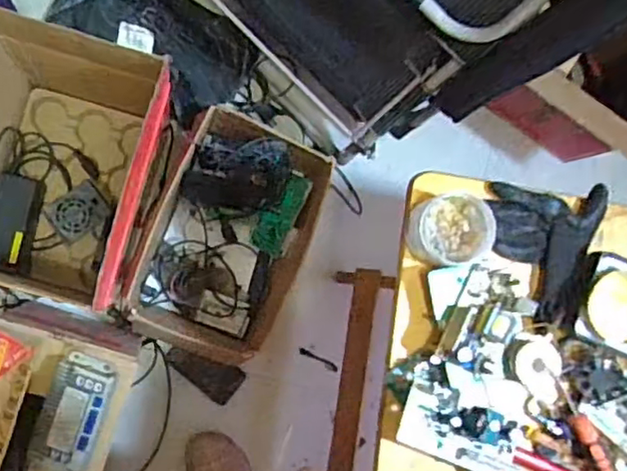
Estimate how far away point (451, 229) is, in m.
0.699
